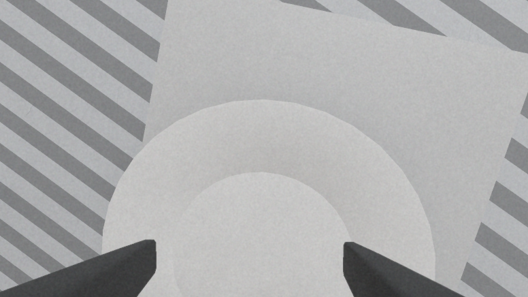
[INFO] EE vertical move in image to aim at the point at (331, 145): Up
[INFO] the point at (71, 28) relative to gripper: Left by 0.15 m, then up by 0.14 m, then forward by 0.10 m
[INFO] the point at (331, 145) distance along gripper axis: 0.07 m
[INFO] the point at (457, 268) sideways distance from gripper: Right by 0.15 m
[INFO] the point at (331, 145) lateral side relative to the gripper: Right
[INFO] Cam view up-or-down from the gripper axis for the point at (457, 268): Down
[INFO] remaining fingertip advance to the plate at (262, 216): 0.09 m
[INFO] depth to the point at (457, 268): 0.22 m
